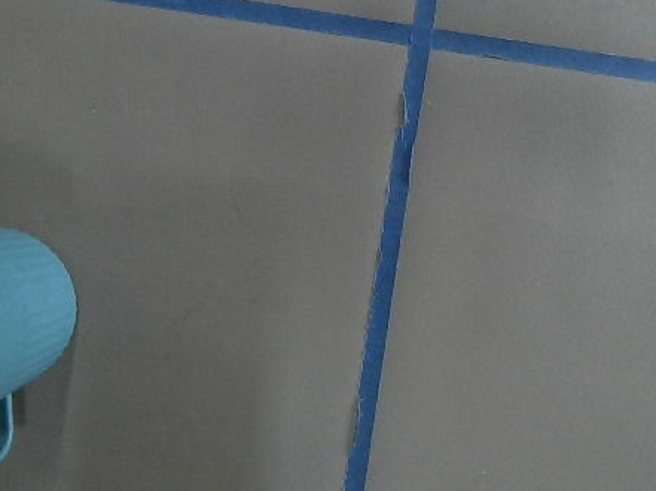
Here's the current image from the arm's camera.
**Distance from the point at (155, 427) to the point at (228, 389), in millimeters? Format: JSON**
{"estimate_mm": 40}

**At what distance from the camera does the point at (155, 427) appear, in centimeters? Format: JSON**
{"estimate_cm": 34.9}

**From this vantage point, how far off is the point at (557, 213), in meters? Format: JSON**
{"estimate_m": 0.335}

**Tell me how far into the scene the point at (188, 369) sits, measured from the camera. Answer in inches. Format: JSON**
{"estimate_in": 13.6}

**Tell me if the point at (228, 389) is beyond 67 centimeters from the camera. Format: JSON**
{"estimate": false}

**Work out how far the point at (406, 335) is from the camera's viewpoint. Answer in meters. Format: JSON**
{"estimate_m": 0.342}

